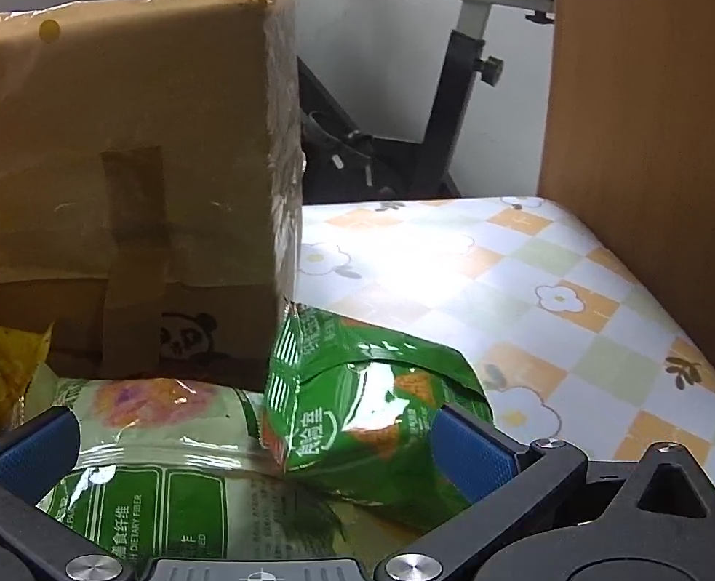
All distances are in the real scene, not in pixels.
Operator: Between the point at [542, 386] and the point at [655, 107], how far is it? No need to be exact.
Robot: 38 cm
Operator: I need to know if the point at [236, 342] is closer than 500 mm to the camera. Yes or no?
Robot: yes
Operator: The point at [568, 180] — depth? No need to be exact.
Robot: 60 cm
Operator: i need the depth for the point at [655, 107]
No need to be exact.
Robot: 50 cm
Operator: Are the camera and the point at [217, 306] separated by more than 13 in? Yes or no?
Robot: no
